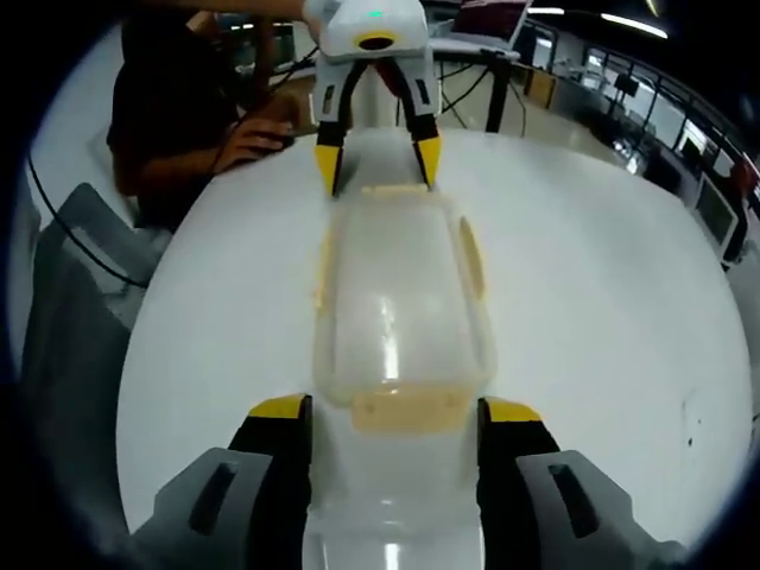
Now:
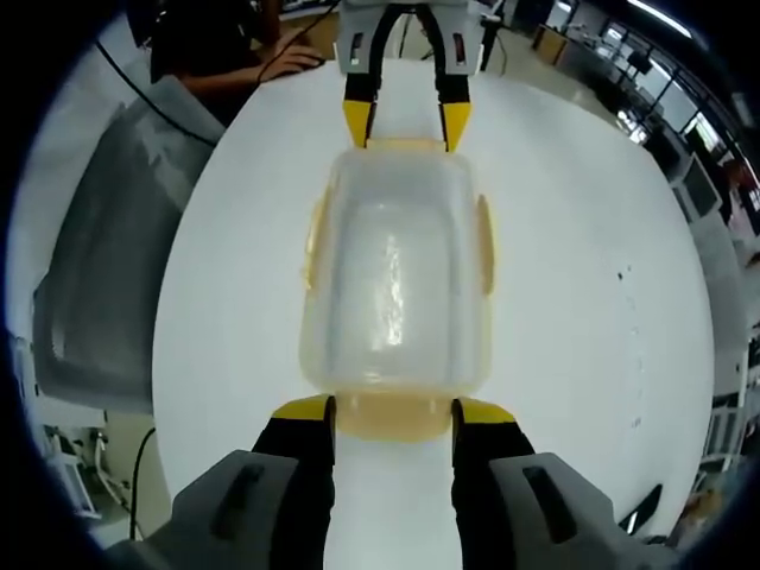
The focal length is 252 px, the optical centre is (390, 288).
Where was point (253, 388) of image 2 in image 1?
out of view
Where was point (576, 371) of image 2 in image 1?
out of view
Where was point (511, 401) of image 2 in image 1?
out of view
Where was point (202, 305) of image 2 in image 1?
out of view
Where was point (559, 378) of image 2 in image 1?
out of view
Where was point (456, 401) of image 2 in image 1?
on the gripper
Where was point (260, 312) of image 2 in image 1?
out of view
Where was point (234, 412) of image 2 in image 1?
out of view
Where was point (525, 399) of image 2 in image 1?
out of view
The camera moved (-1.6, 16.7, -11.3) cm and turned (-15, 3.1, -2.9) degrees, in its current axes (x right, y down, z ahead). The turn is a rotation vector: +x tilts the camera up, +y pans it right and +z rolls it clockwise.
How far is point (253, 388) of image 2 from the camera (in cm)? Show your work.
Same point in image 1: out of view, so can't triangulate
Depth: about 18.4 cm
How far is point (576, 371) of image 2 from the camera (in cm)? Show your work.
Same point in image 1: out of view, so can't triangulate
Depth: about 19.8 cm
